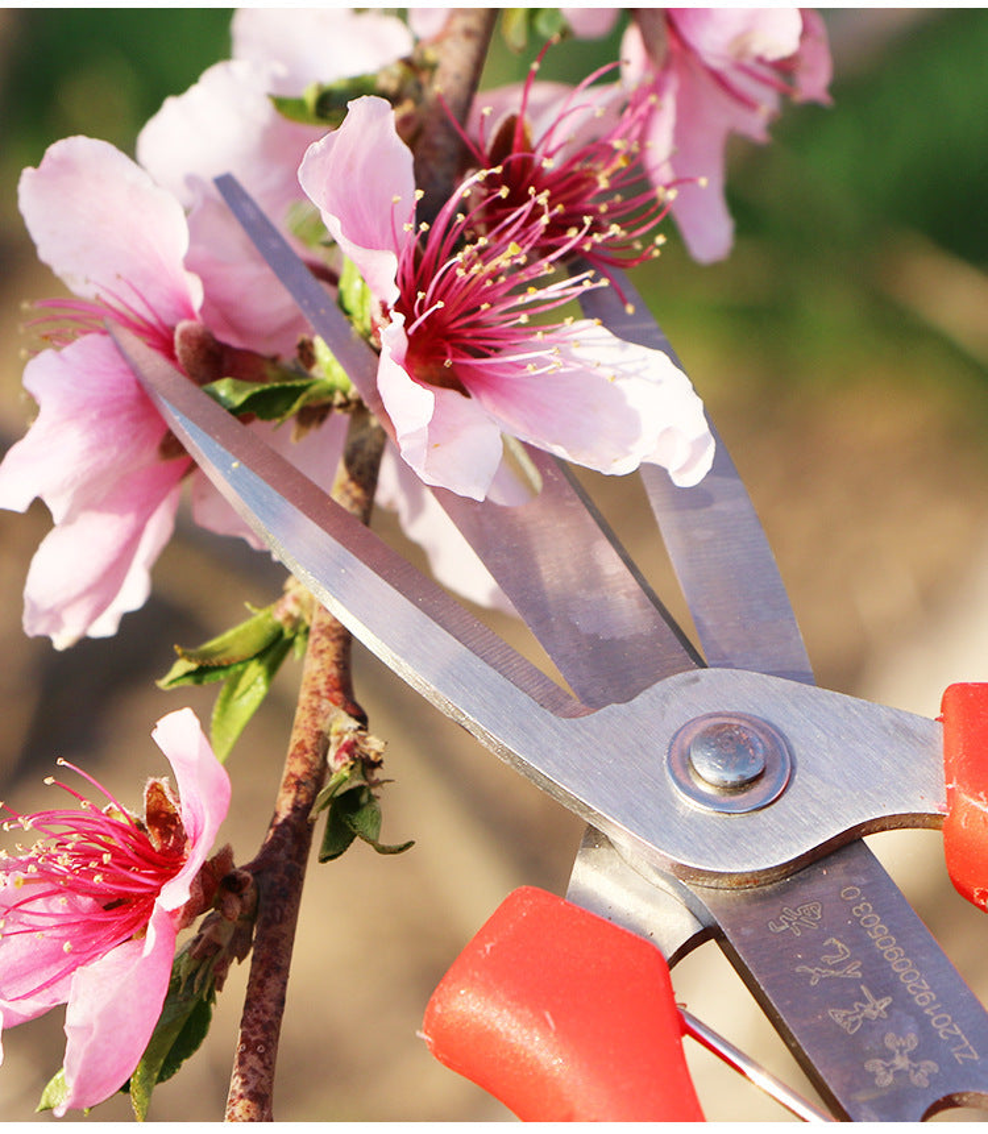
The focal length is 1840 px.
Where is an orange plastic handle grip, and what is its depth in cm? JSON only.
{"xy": [563, 1018], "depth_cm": 12.6}
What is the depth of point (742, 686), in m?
0.145
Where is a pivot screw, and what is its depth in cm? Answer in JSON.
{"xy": [730, 761], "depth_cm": 13.9}
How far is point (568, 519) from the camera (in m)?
0.154
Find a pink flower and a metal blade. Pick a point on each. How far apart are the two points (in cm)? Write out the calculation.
Pink flower: pixel (489, 327), depth ≈ 16.2 cm
Metal blade: pixel (543, 576), depth ≈ 15.1 cm
Difference across the image ≈ 2.2 cm
Depth difference = 16.2 - 15.1 = 1.1 cm
Distance = √(difference across the image² + depth difference²) = √(2.2² + 1.1²) = 2.5 cm
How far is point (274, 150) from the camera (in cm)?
17.4
